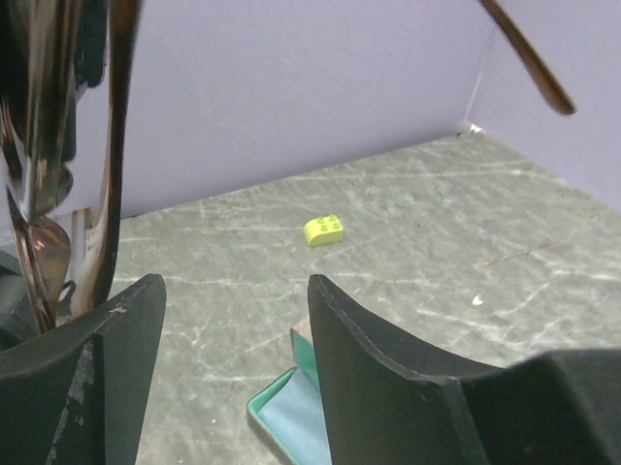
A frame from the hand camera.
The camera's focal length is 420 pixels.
Q: The gripper must shift which way to line up with the light-blue cloth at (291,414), left or right?
A: It's right for the light-blue cloth.
